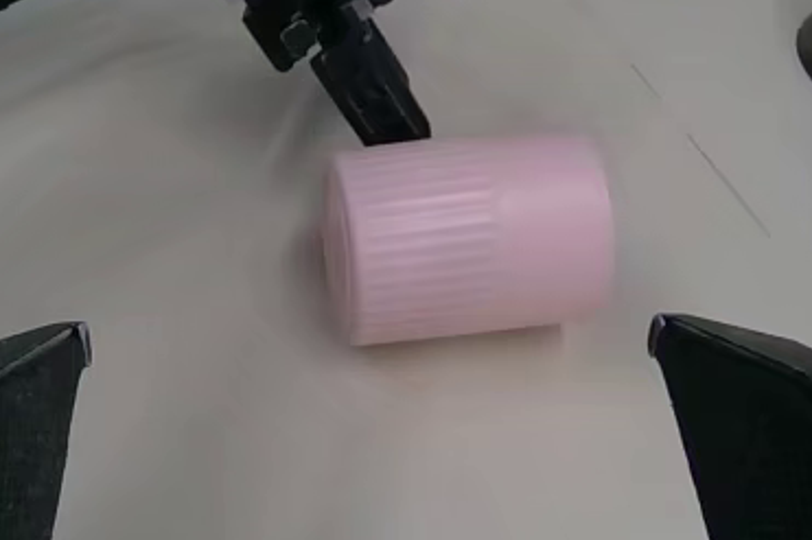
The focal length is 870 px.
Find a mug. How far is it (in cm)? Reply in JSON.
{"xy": [471, 237], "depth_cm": 29.1}
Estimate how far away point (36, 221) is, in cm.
37.5
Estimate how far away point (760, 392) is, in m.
0.08
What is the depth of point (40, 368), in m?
0.09
